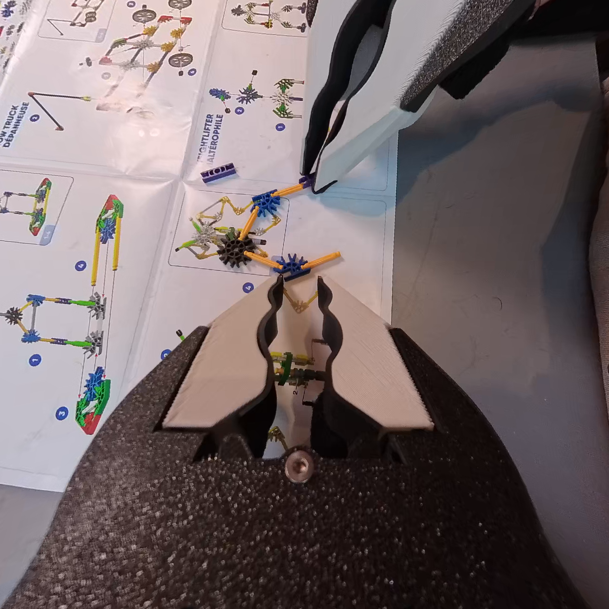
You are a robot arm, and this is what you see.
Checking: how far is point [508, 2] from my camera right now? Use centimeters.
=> About 8.0 cm
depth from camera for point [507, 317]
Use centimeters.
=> About 14.8 cm
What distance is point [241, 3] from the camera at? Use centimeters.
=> About 20.6 cm
